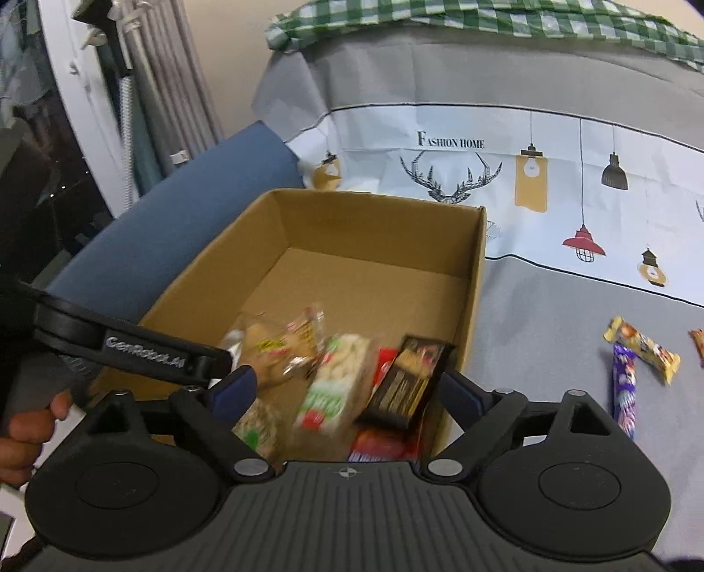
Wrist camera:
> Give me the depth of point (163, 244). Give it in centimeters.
I'd estimate 34.4 cm.
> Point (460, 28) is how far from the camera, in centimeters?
Maybe 39.4 cm.
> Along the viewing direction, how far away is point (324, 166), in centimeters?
About 56.7 cm.
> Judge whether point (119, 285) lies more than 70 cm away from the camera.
No.
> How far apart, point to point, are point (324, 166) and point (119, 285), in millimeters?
Somewhere around 405 mm.
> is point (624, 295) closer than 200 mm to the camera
No.
